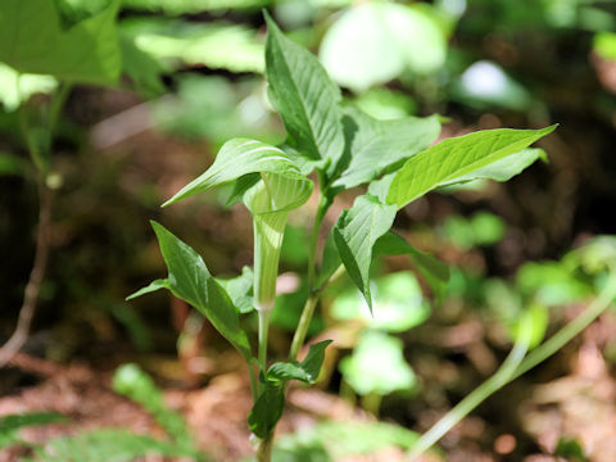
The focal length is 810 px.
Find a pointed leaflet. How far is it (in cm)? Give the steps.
Position in the image: (457, 161)
Edges: (389, 189), (555, 125)
Size in the image = sqrt((555 - 389)^2 + (189 - 125)^2) = 178 px
True size ≈ 8.5 cm
Depth = focal length * true size / size in the image = 810 * 8.5 / 178 = 38.7 cm
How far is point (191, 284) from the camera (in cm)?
40.7
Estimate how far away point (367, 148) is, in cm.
45.1
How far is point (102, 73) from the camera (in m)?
0.546
